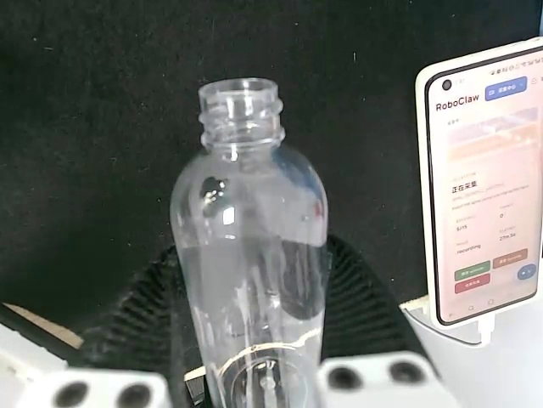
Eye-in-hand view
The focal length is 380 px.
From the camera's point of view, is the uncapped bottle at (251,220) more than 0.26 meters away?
No
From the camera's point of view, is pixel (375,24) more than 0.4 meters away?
No
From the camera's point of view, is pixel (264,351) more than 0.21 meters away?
No
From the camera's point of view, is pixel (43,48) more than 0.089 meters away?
Yes
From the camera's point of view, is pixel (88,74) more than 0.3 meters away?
No
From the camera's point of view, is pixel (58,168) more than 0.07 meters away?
Yes
